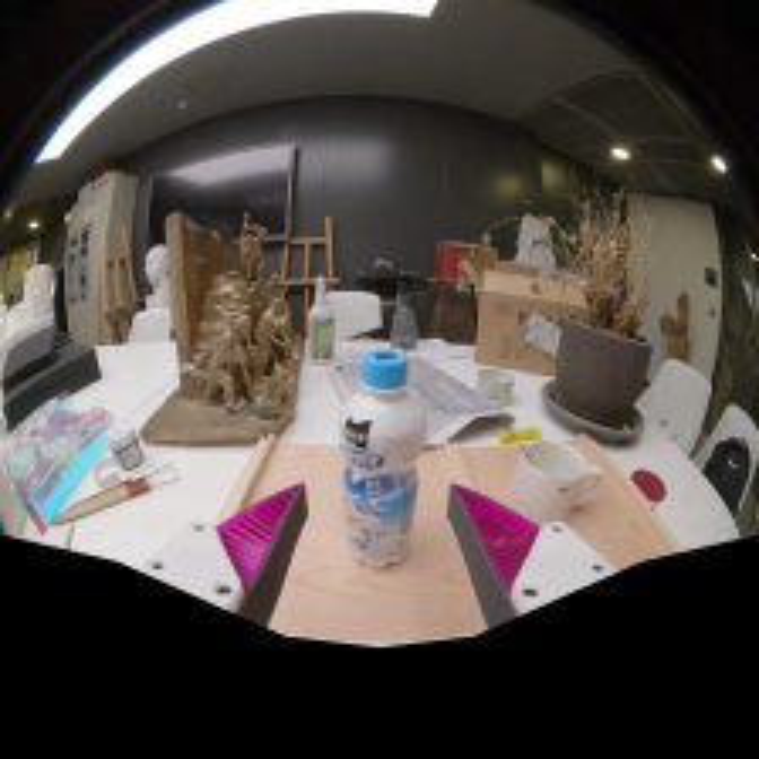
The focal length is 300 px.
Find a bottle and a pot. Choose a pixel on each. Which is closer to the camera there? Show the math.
Bottle: at (381, 462), depth ≈ 19.5 cm
Pot: at (601, 371), depth ≈ 42.1 cm
Comparison: 19.5 < 42.1
Closer to the camera: bottle
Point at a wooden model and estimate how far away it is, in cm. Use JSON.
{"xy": [232, 350], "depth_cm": 43.8}
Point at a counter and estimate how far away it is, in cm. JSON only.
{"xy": [228, 465], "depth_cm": 37.8}
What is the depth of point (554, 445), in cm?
31.7
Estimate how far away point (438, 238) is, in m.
2.28
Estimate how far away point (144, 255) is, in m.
2.00
